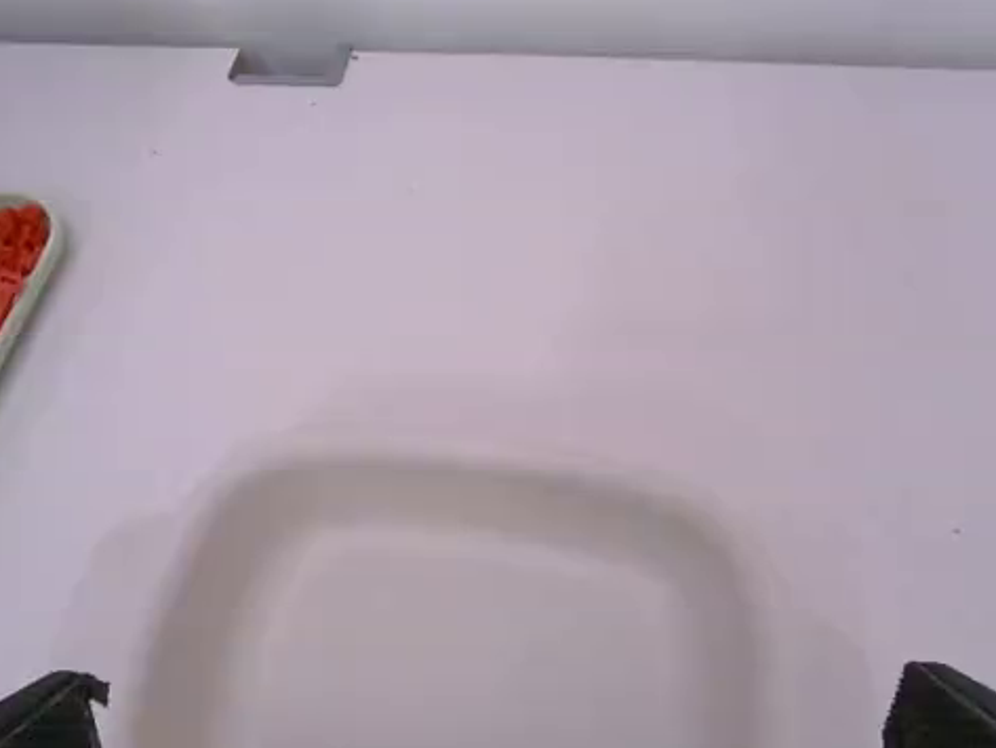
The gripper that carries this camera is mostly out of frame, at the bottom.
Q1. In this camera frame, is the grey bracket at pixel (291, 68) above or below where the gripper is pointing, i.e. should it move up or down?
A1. up

